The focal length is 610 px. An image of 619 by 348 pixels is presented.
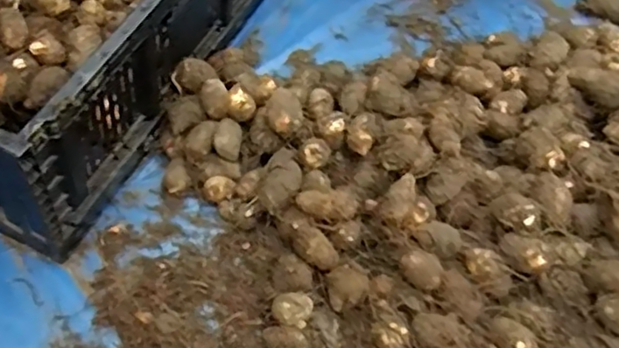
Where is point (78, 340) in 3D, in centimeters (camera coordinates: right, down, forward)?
(-23.8, 16.9, 60.4)

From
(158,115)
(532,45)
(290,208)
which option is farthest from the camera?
(532,45)

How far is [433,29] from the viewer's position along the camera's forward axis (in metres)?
0.901

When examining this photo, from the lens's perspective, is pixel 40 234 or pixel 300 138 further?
pixel 300 138

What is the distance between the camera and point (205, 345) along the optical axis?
1.965 feet

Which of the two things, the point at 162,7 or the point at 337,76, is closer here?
the point at 162,7

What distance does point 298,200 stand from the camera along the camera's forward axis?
65.1 centimetres

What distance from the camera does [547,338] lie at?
62.3 cm

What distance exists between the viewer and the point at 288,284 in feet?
2.056

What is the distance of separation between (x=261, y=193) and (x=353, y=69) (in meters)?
0.258

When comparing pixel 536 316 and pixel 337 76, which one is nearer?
pixel 536 316

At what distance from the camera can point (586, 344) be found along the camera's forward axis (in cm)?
60.5

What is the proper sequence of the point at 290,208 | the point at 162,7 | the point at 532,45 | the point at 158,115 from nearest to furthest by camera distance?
the point at 162,7, the point at 290,208, the point at 158,115, the point at 532,45

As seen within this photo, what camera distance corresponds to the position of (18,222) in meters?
0.615

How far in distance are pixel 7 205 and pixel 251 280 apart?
26.5cm

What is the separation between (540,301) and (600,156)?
0.562 ft

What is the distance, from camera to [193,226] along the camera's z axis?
691 millimetres

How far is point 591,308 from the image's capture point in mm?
616

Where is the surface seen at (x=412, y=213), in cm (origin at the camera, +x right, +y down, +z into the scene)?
(10.3, 4.0, 65.8)

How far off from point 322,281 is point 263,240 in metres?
0.082

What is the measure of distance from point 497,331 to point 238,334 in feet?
0.814

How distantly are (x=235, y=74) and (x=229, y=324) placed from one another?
307 millimetres

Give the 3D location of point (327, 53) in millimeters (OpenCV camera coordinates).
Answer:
(20, -174, 875)
